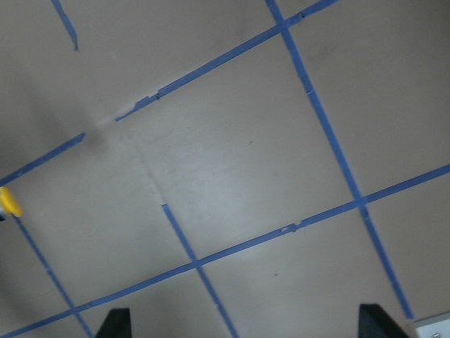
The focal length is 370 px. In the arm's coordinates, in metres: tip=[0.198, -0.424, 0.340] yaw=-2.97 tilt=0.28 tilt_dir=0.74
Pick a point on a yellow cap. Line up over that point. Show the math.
Yellow cap: pixel (7, 202)
Spot straight below the gripper: (286, 162)
Gap right in the image: about -0.297 m
Gap up in the image: about -0.026 m
Image right, in the arm's axes = (cos(yaw), sin(yaw)) = (cos(-2.97), sin(-2.97)) = (-0.985, -0.171)
Image up, in the arm's axes = (-sin(yaw), cos(yaw)) = (0.171, -0.985)
Move = gap right * image right + gap up * image up = -0.297 * (-0.985, -0.171) + (-0.026) * (0.171, -0.985) = (0.288, 0.076) m
Goal = tip + move = (0.198, -0.424) + (0.288, 0.076) = (0.486, -0.348) m
Distance to move = sqrt(0.288^2 + 0.076^2) = 0.298 m
Already lined up (within 0.02 m)? 0.298 >= 0.02, so no
